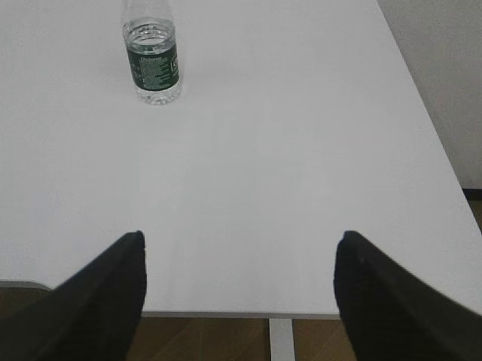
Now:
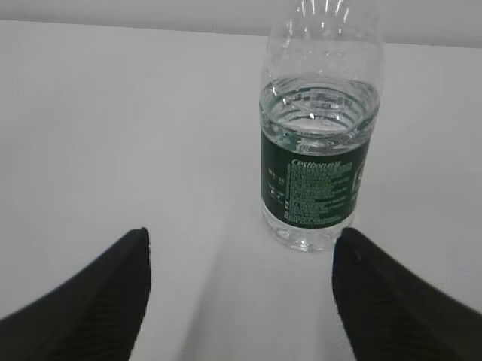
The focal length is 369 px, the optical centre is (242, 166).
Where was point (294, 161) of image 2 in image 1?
[141, 58]
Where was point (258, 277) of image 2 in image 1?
[136, 116]
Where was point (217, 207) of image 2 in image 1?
[111, 89]
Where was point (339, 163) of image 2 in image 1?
[160, 57]
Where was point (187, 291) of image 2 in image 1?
[102, 125]
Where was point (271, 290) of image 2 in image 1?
[142, 121]
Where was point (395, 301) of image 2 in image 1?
on the gripper
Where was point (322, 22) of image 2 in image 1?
out of view
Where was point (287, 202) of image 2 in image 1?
[143, 79]
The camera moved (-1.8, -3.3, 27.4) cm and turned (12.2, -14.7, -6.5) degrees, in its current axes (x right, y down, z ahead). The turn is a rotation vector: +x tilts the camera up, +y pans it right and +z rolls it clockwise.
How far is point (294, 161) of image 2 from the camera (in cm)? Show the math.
Same point in image 1: (141, 58)
Lens distortion: small
Corrected for the turn = (141, 58) rotated by (-12.2, 14.7, 6.5) degrees = (248, 137)
Shift in x = 248 - 294 = -46 px
Pixels from centre = 248 - 242 = 6 px
Depth = (focal length * move right - pixels from centre * move ahead) / shift = (369 * (-1.8) - 6 * 27.4) / (-46) = (-664.2 - 164.4) / (-46) = -828.6 / (-46) = 18.0 cm
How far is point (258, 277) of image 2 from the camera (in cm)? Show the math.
Same point in image 1: (136, 116)
Lens distortion: small
Corrected for the turn = (136, 116) rotated by (-12.2, 14.7, 6.5) degrees = (236, 190)
Shift in y = 190 - 277 = -87 px
Pixels from centre = 190 - 166 = 24 px
Depth = (focal length * move down - pixels from centre * move ahead) / shift = (369 * (-3.3) - 24 * 27.4) / (-87) = (-1217.7 - 657.6) / (-87) = -1875.3 / (-87) = 21.6 cm
